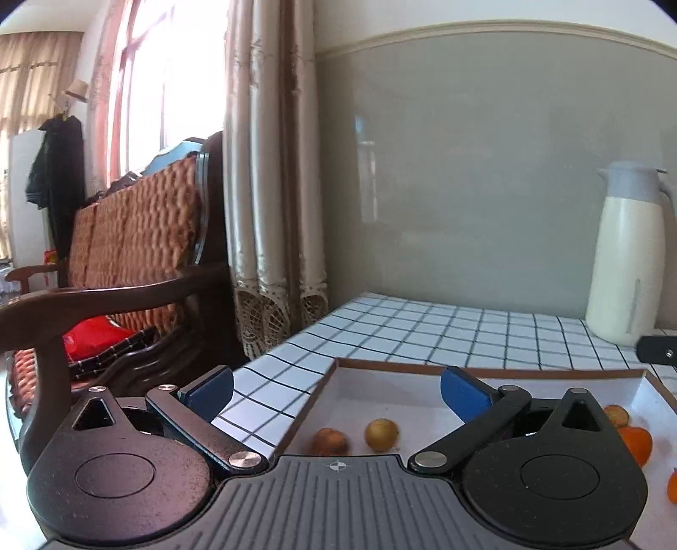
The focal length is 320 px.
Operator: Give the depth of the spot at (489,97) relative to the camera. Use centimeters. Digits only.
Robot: 44.2
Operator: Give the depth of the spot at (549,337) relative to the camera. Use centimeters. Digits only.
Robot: 39.1
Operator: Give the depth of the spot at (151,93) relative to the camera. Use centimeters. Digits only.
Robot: 112.0
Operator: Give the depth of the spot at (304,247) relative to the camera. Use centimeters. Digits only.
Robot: 61.5
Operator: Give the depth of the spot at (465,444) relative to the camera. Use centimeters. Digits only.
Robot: 6.6
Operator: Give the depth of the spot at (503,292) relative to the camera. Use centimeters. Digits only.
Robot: 51.9
